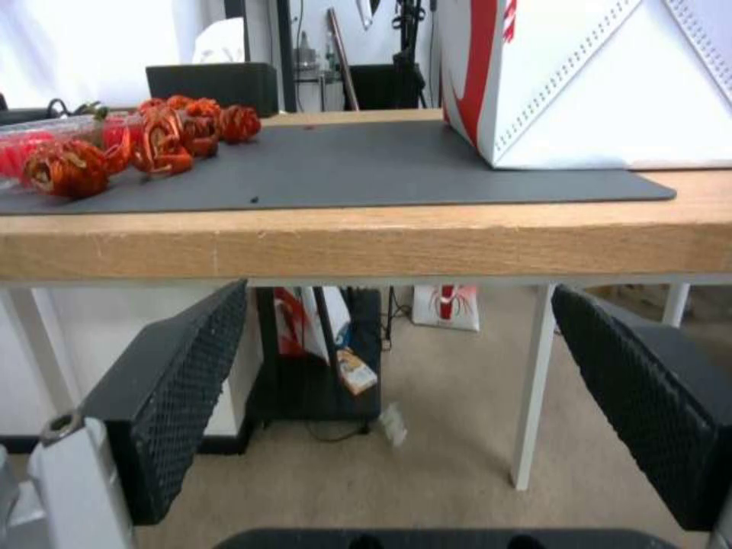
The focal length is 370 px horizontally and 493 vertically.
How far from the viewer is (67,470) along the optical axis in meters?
0.062

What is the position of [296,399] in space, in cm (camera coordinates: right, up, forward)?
(-22.7, -30.7, 118.7)

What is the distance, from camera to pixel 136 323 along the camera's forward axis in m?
0.959

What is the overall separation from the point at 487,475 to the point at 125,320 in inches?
40.24

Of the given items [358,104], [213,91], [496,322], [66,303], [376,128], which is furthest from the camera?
[358,104]

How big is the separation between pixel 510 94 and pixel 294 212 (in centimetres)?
16.7

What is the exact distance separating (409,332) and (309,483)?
698 mm

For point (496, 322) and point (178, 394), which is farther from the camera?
point (496, 322)

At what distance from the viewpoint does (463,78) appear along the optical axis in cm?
35.0

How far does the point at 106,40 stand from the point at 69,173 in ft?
2.295

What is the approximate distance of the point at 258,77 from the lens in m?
0.704

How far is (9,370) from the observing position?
3.338 ft

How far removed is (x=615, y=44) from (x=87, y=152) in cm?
36.4

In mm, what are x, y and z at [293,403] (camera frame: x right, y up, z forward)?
(-232, -313, 1176)

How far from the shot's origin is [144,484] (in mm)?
72

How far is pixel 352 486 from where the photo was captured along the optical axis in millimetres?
1005

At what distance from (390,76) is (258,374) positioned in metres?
1.839

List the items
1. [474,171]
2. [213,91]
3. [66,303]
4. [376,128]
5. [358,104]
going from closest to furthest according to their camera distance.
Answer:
[474,171]
[376,128]
[213,91]
[66,303]
[358,104]

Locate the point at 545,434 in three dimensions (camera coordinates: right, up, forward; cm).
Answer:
(54.7, -36.8, 111.3)

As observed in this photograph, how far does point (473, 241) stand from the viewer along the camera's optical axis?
18.9cm

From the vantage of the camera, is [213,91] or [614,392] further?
[213,91]

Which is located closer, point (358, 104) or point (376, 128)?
point (376, 128)

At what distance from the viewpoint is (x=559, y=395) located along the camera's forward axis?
4.054 feet
